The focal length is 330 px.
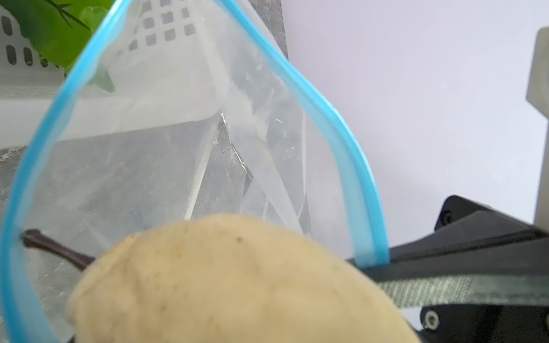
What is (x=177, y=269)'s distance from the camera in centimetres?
6.7

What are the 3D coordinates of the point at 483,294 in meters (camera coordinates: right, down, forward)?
(0.060, 0.033, 0.107)

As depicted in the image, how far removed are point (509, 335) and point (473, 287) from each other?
30 millimetres

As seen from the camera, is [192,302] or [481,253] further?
[481,253]

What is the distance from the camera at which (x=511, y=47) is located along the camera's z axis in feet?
1.864

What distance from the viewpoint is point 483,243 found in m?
0.124

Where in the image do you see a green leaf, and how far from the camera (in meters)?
[52, 3], 0.142 meters

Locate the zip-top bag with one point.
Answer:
[169,146]

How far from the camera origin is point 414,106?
0.629 meters

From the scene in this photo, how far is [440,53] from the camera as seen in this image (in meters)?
0.602

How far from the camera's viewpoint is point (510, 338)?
12.2cm

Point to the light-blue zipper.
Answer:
(322, 106)

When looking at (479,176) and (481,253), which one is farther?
(479,176)

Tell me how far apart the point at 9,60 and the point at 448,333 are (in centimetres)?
25.1

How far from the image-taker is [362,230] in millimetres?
109

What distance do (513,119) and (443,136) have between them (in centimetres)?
10.1

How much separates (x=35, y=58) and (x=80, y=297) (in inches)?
7.23

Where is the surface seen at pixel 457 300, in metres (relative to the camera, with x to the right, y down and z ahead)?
(0.053, 0.034, 0.107)

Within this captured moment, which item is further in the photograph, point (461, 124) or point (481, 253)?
point (461, 124)

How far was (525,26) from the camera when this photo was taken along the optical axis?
55.7cm
